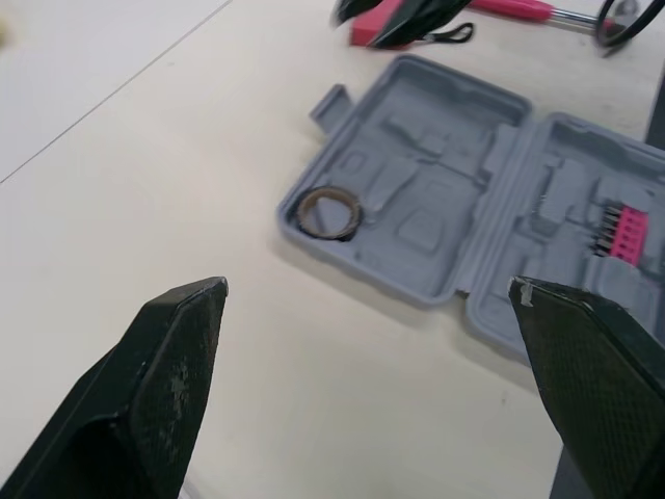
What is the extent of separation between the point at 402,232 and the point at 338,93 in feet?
0.367

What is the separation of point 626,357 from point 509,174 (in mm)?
239

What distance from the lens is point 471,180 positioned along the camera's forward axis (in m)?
0.289

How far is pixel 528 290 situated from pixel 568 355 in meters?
0.019

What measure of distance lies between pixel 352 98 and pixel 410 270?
16.1 centimetres

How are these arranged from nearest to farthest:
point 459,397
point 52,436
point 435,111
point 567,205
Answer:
1. point 52,436
2. point 459,397
3. point 567,205
4. point 435,111

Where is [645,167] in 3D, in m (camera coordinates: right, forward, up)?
(0.225, 0.294, 0.060)

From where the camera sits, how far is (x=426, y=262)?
0.257 meters

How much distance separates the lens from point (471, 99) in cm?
32.6

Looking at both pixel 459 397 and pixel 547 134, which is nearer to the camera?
pixel 459 397

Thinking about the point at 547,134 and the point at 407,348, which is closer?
the point at 407,348

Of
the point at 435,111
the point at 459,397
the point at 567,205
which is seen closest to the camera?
the point at 459,397

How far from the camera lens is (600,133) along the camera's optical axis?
0.299 meters

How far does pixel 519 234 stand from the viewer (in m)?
0.265

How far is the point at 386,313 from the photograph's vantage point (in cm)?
24.8

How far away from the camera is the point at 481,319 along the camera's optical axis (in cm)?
22.6

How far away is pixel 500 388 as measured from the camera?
23.1 cm

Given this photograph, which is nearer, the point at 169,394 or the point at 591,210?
the point at 169,394

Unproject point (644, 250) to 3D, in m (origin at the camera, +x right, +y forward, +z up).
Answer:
(0.195, 0.256, 0.001)

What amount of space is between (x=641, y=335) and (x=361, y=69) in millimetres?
331

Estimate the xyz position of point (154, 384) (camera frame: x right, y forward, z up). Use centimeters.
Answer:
(-2.8, 6.2, -2.0)

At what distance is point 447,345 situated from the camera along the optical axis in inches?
9.47

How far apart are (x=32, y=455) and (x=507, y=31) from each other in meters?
0.457
